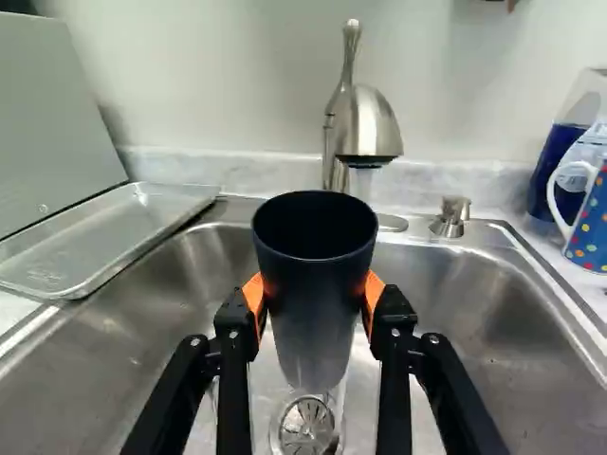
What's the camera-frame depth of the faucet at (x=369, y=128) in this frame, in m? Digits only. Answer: 0.153
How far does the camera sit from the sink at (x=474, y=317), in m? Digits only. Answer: 0.361
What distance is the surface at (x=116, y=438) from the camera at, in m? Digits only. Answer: 0.290
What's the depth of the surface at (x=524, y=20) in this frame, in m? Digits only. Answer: 0.307
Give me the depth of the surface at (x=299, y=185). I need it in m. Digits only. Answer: 0.484
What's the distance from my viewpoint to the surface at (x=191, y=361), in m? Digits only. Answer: 0.109
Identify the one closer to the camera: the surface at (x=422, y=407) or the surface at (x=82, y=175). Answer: surface at (x=422, y=407)
